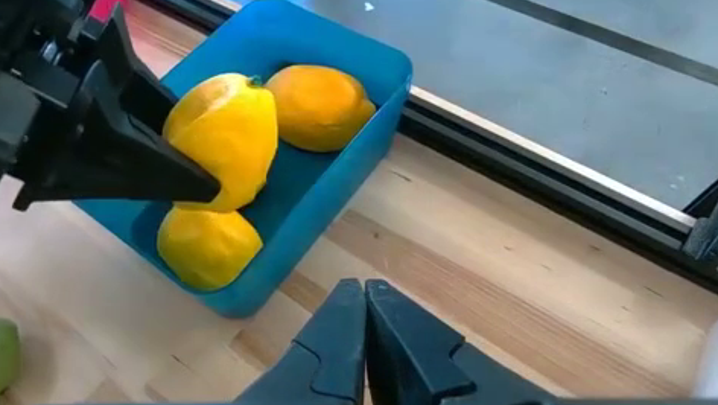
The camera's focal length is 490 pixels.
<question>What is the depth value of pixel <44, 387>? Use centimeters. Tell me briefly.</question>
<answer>The camera sees pixel <44, 387> at a depth of 25.8 centimeters.</answer>
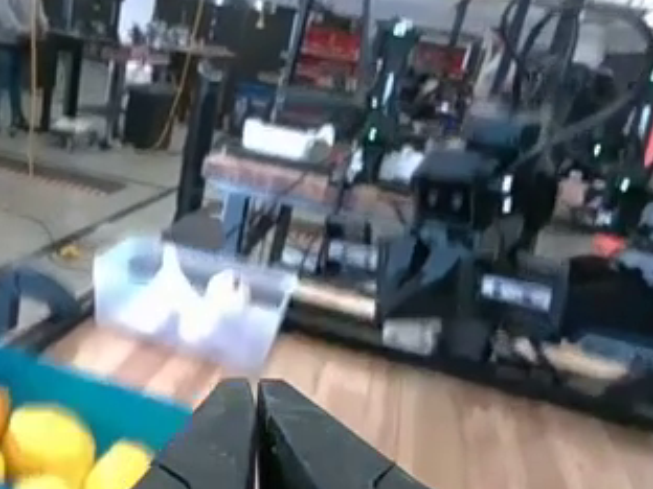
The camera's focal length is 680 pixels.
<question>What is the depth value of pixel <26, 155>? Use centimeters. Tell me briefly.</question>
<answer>The camera sees pixel <26, 155> at a depth of 491.8 centimeters.</answer>
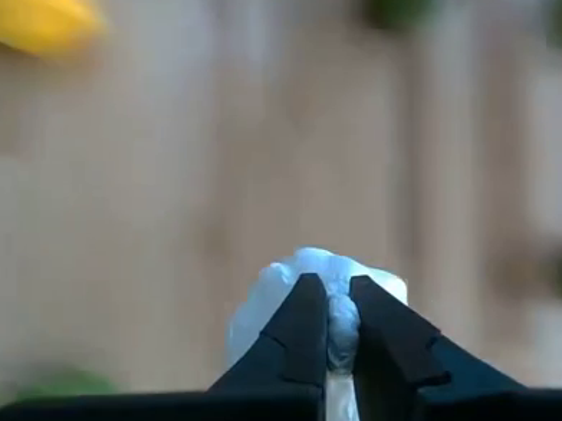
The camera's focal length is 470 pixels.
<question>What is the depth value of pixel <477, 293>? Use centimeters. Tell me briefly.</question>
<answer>The camera sees pixel <477, 293> at a depth of 25.7 centimeters.</answer>
